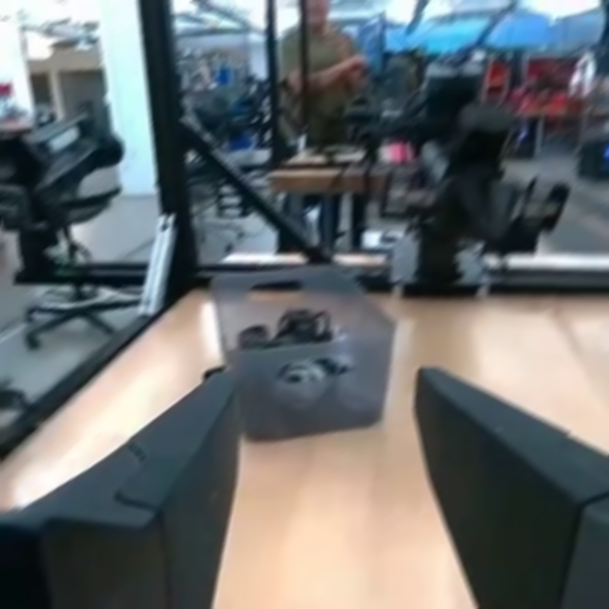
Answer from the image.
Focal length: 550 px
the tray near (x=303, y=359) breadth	130 millimeters
